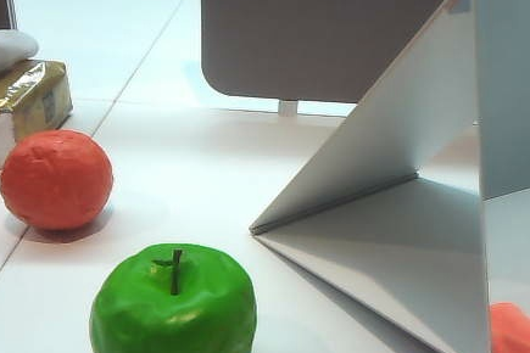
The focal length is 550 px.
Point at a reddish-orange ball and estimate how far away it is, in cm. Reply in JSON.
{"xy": [57, 174], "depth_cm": 37.1}
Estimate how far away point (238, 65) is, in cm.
62.1
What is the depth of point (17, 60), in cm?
53.7
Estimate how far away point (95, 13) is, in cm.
100.6
